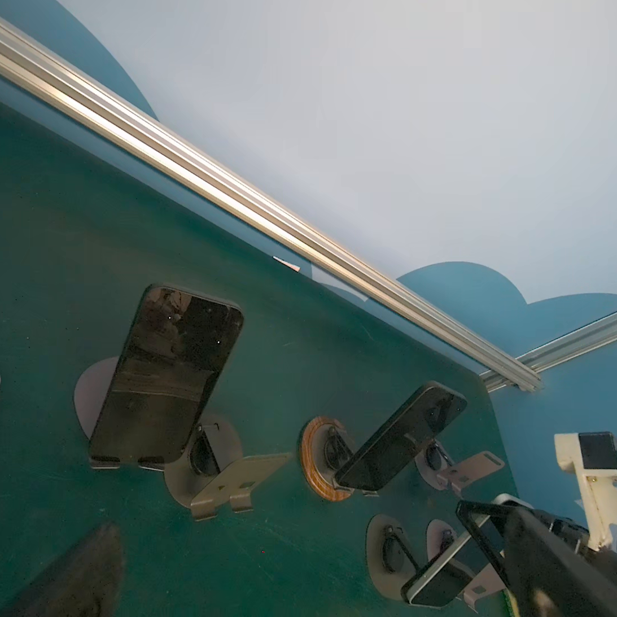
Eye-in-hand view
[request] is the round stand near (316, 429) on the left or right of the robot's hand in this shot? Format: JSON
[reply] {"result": "right"}
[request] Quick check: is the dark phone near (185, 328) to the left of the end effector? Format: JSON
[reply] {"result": true}
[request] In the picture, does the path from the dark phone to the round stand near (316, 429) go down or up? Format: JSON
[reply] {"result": "down"}
